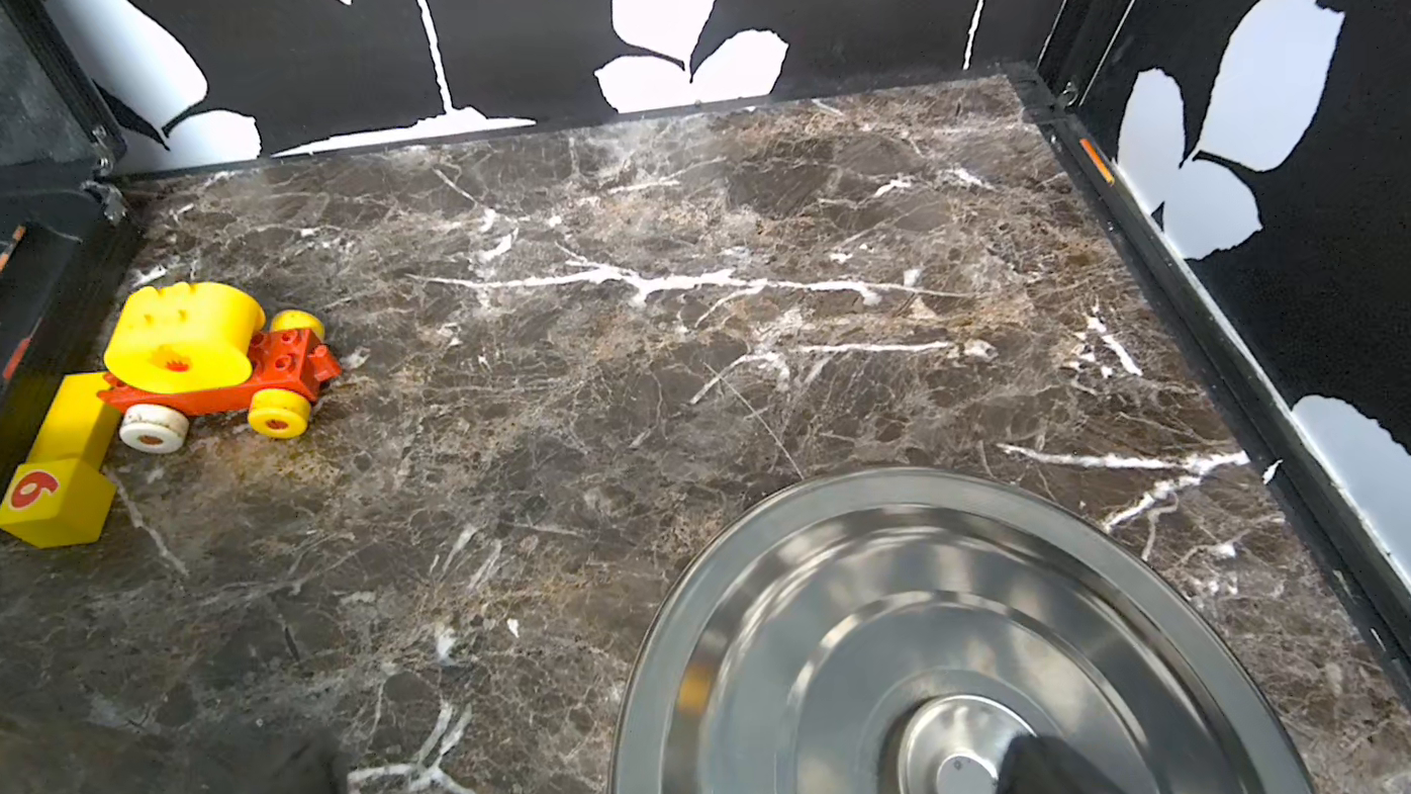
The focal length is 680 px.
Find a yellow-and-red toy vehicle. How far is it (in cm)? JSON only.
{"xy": [195, 351], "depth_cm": 32.0}
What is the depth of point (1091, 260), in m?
0.40
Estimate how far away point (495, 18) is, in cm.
45.8
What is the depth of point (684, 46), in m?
0.49
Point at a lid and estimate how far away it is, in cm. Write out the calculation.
Position in the image: (910, 617)
Endpoints: (623, 717), (1274, 717)
Size in pixels = 1274 - 623 = 651 px
True size ≈ 26.1 cm
Distance = focal length × true size / size in pixels = 680 × 26.1 / 651 = 27.3 cm
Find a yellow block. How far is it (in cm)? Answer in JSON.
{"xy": [55, 507], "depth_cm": 31.2}
